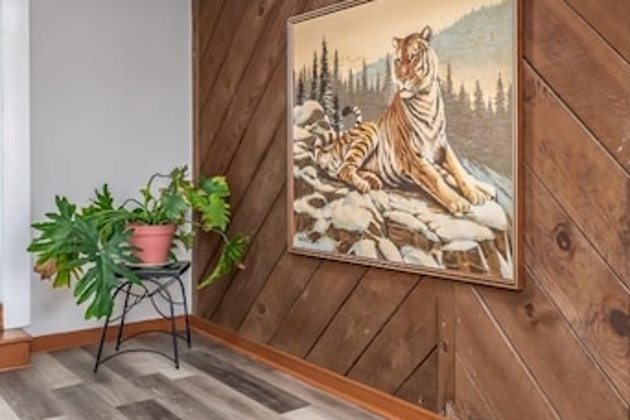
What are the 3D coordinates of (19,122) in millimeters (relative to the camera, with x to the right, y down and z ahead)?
(-1737, -542, 4106)

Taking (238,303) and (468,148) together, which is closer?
(468,148)

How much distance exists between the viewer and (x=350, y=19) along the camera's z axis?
304 centimetres

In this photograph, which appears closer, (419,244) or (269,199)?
(419,244)

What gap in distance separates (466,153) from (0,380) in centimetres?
283

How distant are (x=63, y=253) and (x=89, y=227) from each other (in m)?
0.18

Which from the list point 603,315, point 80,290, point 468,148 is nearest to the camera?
point 603,315

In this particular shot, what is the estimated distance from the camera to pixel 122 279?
407 cm

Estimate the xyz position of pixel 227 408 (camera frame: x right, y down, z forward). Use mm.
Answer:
(-388, 922, 3157)

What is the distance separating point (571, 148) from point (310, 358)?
6.36ft

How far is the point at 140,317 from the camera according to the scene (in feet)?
15.0

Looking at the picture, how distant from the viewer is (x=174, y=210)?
3816 mm

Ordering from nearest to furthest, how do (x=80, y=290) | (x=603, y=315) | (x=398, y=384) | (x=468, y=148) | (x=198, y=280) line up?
1. (x=603, y=315)
2. (x=468, y=148)
3. (x=398, y=384)
4. (x=80, y=290)
5. (x=198, y=280)

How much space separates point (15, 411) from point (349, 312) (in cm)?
159

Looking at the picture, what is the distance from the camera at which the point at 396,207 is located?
2.81 meters

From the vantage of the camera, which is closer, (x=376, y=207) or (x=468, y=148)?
(x=468, y=148)

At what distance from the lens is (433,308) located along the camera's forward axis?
8.80 ft

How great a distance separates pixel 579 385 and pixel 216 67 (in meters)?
3.16

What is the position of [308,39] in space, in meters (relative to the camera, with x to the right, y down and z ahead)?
(-0.03, -0.91, 3.35)

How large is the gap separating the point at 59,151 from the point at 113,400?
1.70 m

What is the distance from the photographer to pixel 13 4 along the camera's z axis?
4.04 metres

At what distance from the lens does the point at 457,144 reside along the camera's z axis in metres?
2.47

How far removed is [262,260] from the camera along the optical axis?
388 centimetres
